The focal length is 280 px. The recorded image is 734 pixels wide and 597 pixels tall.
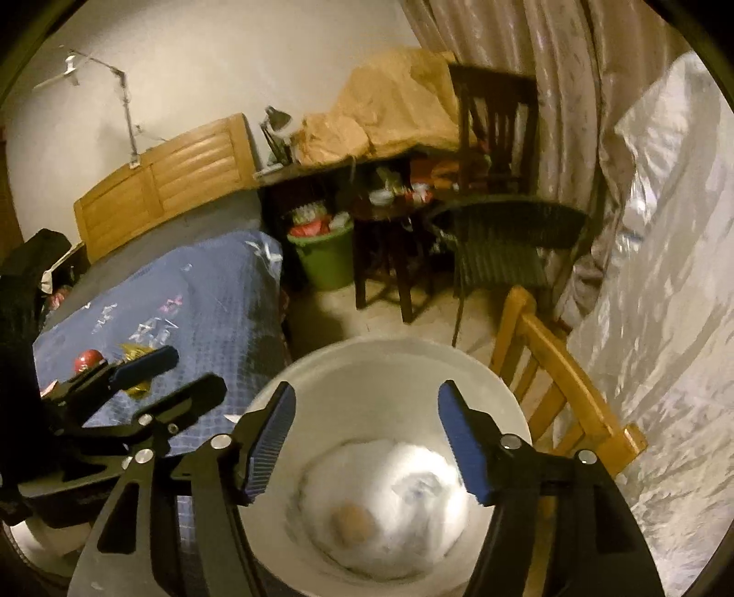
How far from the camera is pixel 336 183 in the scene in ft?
4.61

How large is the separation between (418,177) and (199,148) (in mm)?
1547

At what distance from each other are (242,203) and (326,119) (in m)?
0.74

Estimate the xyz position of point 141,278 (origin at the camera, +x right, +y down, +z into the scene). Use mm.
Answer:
(-785, -110, 754)

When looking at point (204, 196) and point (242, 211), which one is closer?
point (242, 211)

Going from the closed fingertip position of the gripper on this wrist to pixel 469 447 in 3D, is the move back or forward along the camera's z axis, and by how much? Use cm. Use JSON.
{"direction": "back", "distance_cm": 5.3}

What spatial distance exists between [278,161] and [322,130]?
0.47 m

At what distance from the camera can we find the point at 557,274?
0.89 m

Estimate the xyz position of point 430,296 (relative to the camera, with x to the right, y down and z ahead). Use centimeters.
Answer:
(31.8, -6.6, 136.2)

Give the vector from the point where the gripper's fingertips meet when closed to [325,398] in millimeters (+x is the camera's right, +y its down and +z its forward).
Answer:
(-46, 62, 175)

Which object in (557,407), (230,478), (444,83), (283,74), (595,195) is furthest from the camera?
(283,74)

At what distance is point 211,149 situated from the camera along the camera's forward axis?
1.54 metres

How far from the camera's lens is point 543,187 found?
0.87 meters

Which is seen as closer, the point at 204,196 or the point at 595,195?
the point at 595,195

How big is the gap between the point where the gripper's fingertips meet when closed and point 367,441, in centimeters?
25.8

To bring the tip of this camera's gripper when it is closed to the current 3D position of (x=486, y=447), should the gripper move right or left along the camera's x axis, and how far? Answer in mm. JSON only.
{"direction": "right", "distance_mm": 35}

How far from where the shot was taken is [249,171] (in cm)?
171.2

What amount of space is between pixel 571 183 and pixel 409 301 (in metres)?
0.85

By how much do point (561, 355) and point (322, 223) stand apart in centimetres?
130.0

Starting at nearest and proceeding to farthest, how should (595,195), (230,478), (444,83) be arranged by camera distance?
1. (230,478)
2. (595,195)
3. (444,83)

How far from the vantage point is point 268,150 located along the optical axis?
174.0 cm

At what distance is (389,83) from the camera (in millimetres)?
1199

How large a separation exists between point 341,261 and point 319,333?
400 mm

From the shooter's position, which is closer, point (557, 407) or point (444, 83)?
point (557, 407)

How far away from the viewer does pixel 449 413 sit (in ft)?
0.32

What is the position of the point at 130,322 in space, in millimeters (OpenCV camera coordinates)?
(-575, 30, 509)

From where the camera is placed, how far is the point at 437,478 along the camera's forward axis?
30.1 centimetres
